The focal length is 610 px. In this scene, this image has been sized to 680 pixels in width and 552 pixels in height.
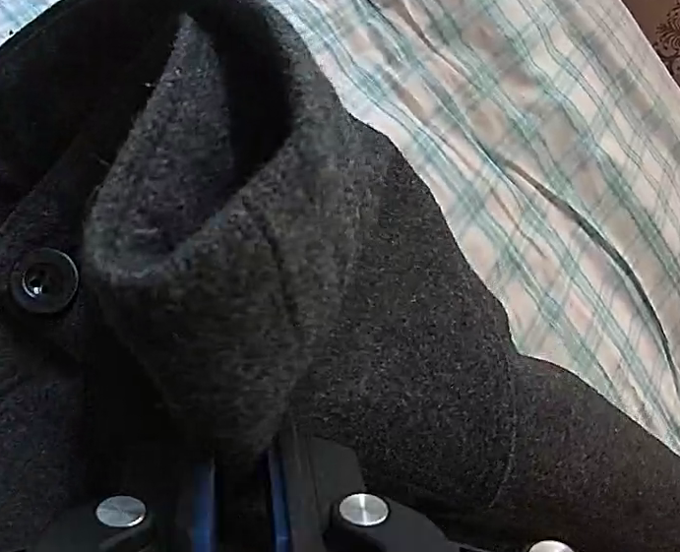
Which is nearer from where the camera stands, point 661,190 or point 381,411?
point 381,411

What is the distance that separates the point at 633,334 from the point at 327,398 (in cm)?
24.9

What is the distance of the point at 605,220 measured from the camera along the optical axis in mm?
318

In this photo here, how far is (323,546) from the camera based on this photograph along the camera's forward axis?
76 mm

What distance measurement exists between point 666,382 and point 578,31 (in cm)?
22.1

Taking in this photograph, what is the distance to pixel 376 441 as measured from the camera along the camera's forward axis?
0.449ft

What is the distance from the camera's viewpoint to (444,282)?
15.3cm

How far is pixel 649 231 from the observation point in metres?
0.331

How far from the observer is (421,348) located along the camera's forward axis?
14.6cm

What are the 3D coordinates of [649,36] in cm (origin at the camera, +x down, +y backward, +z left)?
(-26.3, -59.5, -36.7)

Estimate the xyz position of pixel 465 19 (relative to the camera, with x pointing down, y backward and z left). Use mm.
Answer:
(-130, -290, -69)

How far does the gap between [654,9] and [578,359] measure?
20.52 inches

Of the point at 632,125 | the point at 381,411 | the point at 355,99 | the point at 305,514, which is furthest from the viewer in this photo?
the point at 632,125

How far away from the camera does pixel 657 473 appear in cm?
15.9

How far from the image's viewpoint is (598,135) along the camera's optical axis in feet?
1.067

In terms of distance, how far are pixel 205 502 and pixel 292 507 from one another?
1.3 centimetres

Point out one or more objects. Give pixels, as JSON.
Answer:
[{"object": "black button", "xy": [43, 281]}]
